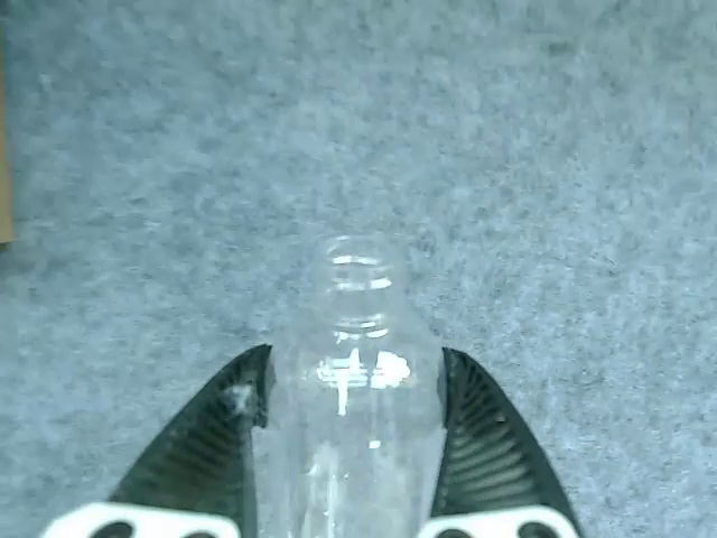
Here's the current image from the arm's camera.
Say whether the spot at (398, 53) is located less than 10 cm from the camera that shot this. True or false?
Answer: false
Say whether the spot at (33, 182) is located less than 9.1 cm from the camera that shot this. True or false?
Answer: false
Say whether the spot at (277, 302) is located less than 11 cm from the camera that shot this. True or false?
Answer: false
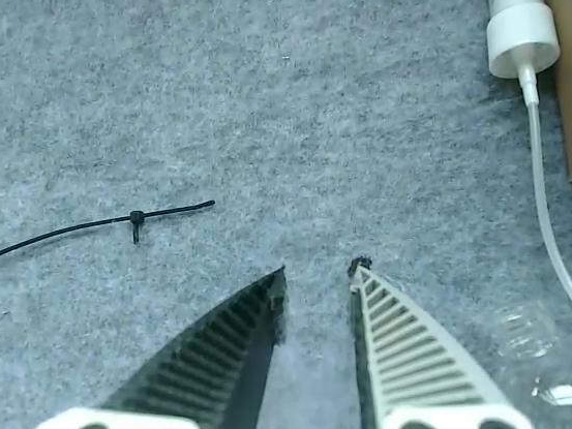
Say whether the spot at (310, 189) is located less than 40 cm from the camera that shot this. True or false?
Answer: true
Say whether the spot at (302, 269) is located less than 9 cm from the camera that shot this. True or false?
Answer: false
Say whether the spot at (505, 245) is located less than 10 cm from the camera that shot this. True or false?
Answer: false
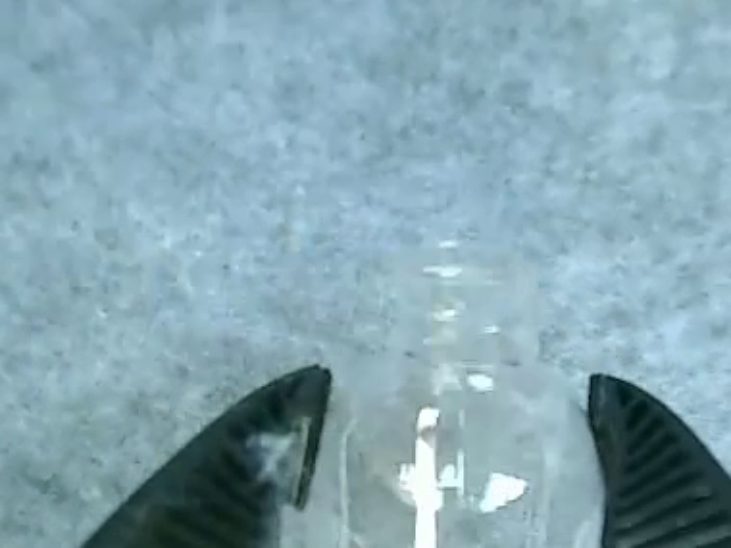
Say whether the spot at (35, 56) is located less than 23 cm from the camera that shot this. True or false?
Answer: true
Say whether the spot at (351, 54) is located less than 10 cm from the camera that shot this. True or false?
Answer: false
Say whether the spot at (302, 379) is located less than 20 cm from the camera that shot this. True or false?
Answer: true
